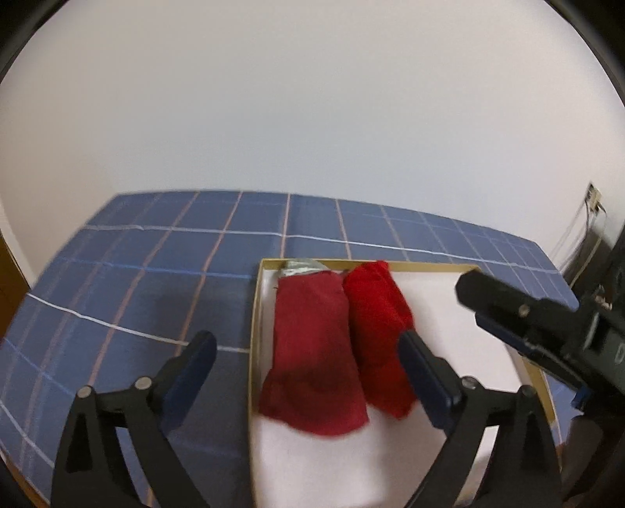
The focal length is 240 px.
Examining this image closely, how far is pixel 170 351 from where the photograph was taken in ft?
0.648

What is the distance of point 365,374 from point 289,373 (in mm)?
57

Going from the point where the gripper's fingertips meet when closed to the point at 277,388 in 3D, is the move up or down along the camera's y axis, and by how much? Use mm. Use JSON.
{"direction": "down", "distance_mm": 48}

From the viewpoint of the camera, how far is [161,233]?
32.6cm

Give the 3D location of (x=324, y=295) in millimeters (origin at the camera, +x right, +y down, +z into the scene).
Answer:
(14, 24, 197)

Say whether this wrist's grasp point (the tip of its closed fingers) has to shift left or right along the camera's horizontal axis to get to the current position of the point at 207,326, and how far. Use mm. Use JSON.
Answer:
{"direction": "left", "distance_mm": 102}

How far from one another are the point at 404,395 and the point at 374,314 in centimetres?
7.0

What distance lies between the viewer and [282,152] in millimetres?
378

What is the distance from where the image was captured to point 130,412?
5.0 cm

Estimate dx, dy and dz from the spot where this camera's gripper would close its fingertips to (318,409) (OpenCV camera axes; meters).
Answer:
(0.007, 0.057, 0.003)

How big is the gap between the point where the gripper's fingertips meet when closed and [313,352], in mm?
41

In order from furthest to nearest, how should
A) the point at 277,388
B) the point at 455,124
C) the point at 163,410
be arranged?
the point at 455,124
the point at 277,388
the point at 163,410

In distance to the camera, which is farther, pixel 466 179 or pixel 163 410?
pixel 466 179

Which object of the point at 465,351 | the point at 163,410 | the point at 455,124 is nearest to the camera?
the point at 163,410

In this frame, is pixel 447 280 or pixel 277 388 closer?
pixel 277 388

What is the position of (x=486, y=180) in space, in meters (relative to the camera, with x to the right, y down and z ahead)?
(0.387, -0.185, 0.388)

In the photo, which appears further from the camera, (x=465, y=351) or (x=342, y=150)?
(x=342, y=150)

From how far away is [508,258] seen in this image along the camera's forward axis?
39.2 cm

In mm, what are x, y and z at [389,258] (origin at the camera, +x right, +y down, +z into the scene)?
(120, -12, 338)

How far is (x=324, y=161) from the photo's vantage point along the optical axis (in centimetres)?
39.2

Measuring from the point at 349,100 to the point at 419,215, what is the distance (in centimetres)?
26.5

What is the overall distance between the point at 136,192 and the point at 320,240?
0.412 m

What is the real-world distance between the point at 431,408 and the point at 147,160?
1.727 feet

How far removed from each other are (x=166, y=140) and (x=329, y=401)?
0.458m

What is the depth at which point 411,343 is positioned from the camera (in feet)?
0.333

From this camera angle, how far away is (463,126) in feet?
1.040

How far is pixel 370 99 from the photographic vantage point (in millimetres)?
306
